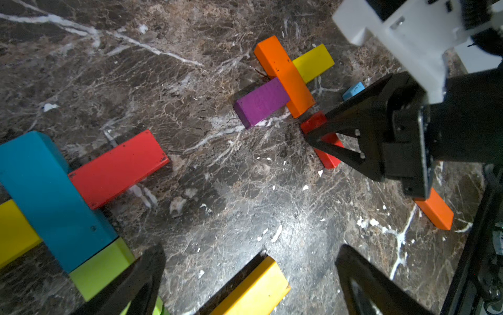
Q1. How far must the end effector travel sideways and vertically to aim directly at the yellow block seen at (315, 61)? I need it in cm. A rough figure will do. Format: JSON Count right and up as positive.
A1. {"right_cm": 9, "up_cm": 8}

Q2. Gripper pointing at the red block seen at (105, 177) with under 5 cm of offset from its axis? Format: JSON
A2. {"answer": false}

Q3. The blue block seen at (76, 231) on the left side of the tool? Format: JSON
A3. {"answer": true}

